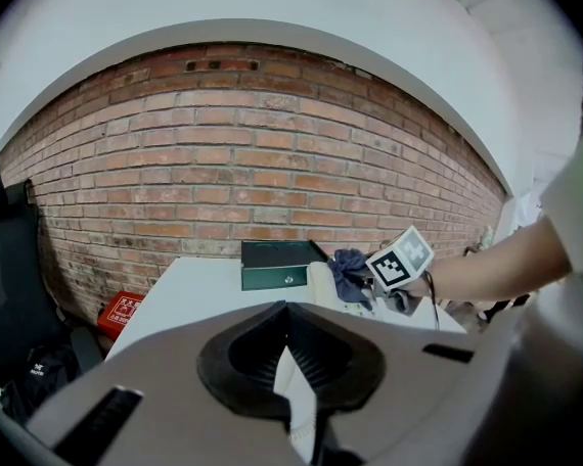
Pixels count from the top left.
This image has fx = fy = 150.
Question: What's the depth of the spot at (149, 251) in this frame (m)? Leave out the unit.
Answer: 0.446

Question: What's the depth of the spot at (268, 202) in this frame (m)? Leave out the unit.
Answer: 0.474

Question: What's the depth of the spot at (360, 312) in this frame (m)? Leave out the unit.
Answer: 0.294

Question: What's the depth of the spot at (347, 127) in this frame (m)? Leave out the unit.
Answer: 0.430

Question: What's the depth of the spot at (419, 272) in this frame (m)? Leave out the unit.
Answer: 0.193

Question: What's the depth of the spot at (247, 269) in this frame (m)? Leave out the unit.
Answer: 0.362

